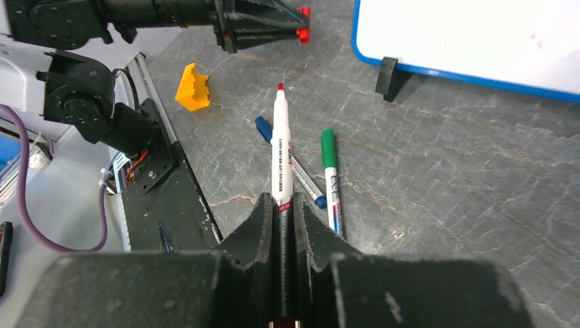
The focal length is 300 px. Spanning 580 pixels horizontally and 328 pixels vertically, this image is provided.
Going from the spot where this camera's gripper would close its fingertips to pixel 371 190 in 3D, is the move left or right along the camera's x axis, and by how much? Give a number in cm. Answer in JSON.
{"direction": "right", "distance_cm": 6.9}

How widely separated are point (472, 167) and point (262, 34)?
0.238 meters

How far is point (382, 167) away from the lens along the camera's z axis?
0.248 metres

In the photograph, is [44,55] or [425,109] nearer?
[425,109]

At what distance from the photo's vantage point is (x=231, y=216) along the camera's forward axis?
0.309 m

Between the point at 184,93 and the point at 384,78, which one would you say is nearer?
the point at 384,78

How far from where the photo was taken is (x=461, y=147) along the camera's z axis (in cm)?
22.2

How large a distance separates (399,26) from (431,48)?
0.111 feet

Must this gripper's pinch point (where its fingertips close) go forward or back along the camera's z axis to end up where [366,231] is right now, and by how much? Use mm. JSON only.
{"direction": "forward", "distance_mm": 82}

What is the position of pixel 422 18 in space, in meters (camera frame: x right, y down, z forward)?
(0.105, -0.115, 0.230)

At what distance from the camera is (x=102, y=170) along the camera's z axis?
48.2 centimetres

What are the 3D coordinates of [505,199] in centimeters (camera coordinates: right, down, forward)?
(14.4, 2.3, 19.4)

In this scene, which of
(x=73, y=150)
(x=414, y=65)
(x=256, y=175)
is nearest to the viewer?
(x=414, y=65)

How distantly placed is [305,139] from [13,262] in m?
0.594

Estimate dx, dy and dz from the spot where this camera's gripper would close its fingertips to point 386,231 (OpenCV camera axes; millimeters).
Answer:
(75, 34, 74)

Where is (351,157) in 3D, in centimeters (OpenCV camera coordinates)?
(5.7, -0.7, 26.8)

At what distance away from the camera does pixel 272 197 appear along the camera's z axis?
13.3 centimetres

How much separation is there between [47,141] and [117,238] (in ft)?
1.475

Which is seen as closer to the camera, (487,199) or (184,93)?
(487,199)

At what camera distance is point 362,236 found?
231mm

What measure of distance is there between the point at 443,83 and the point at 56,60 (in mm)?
415

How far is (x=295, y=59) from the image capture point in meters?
0.368

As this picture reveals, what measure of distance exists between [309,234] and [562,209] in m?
0.181

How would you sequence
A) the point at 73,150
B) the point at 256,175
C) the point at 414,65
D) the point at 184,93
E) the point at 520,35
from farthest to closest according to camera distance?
the point at 73,150 → the point at 184,93 → the point at 256,175 → the point at 414,65 → the point at 520,35

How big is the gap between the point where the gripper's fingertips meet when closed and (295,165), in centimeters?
14.1

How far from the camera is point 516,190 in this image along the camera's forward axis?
0.633 feet

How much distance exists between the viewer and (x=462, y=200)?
20.6 centimetres
